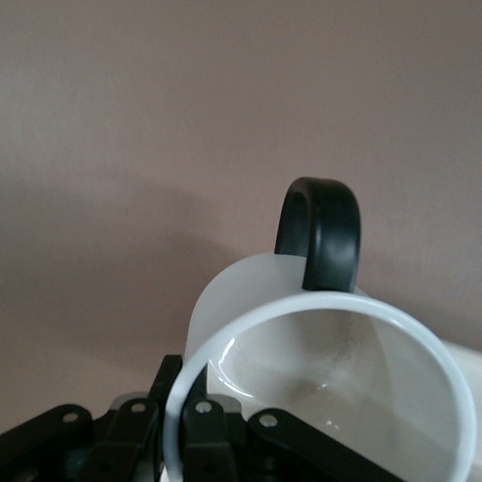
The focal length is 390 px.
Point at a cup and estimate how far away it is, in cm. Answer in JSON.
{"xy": [282, 335], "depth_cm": 17.7}
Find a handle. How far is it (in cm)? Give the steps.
Pixel: (318, 228)
Endpoints: (312, 290), (324, 180)
Span in pixels = √((324 − 312)² + (290 − 180)²) = 111 px
True span ≈ 3.5 cm
Depth = focal length × true span / span in pixels = 390 × 3.5 / 111 = 12.3 cm
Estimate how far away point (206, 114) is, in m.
0.283
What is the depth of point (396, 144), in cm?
28.0
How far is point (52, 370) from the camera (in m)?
0.299
